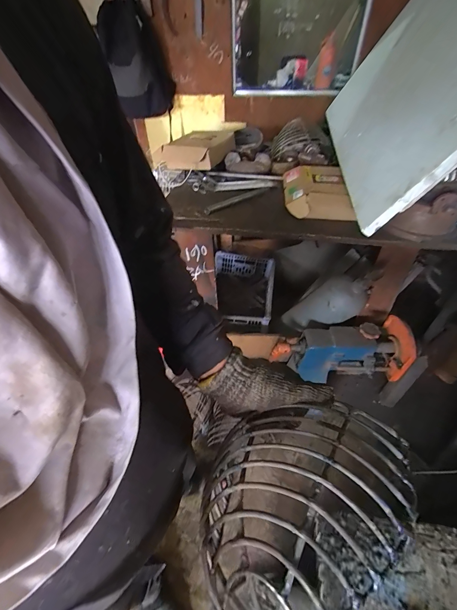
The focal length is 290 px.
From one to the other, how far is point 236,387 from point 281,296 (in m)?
1.56

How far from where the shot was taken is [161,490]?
0.869 feet

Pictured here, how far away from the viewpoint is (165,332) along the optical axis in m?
0.36

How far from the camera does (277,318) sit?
1.73m

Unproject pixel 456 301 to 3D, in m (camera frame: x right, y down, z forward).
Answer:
(0.691, -0.011, 0.881)

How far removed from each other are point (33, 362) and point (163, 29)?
1762 millimetres

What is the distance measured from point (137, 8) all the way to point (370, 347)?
5.648ft

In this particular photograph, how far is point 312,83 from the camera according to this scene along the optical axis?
68.68 inches

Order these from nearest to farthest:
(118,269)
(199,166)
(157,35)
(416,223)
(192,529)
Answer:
1. (118,269)
2. (416,223)
3. (192,529)
4. (199,166)
5. (157,35)

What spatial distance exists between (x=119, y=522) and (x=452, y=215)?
91.5 centimetres

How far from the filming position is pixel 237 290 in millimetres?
1605

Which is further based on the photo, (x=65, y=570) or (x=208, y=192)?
(x=208, y=192)

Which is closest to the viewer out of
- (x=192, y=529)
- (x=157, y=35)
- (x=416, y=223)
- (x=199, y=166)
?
(x=416, y=223)

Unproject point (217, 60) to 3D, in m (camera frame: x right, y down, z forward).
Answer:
(-0.056, -1.191, 1.416)

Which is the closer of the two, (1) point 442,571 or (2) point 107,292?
(2) point 107,292

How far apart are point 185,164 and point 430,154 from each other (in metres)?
0.83

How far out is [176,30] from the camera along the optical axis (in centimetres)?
133.4

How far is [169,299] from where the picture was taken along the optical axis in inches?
13.38

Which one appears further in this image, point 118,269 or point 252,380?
point 252,380

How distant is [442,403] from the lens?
4.946 ft

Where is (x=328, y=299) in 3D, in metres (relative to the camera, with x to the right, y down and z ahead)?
(0.345, -0.020, 1.005)

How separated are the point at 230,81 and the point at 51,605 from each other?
6.088 ft

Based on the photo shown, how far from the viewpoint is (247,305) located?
1.55m
